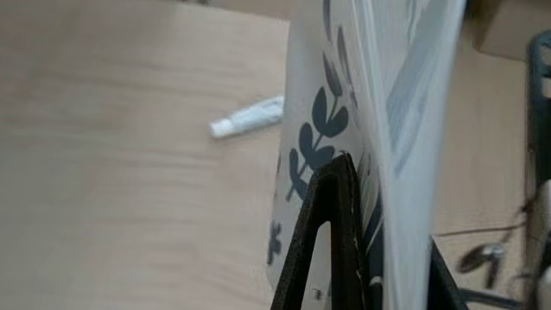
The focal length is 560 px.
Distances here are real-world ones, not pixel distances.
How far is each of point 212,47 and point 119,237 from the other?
0.535ft

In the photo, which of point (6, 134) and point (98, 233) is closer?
point (98, 233)

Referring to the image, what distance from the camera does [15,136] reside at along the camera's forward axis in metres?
0.35

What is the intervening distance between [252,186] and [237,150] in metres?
0.03

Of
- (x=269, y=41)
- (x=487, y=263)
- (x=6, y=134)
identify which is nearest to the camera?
(x=6, y=134)

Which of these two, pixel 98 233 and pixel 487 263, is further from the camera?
pixel 487 263

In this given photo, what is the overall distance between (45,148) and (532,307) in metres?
0.39

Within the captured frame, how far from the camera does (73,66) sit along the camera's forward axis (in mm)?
392

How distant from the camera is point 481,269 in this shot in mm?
613

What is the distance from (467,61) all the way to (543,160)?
3.815ft

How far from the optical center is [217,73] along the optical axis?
0.40 metres

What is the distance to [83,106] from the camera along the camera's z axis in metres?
0.37

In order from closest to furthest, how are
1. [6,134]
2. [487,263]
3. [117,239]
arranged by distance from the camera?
[117,239]
[6,134]
[487,263]

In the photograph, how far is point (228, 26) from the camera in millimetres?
427

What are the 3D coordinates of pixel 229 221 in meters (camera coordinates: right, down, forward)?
(-0.026, 0.038, 0.320)

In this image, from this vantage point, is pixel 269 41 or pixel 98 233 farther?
pixel 269 41

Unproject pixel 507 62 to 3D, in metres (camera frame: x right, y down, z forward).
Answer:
(0.671, -0.267, 1.596)

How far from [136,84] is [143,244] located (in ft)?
0.41

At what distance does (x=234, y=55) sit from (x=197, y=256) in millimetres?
163

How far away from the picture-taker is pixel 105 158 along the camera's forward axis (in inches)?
13.61

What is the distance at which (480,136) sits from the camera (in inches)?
56.37

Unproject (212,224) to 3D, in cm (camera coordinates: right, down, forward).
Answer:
(-3.5, 4.0, 31.8)

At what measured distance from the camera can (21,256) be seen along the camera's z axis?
0.30 metres
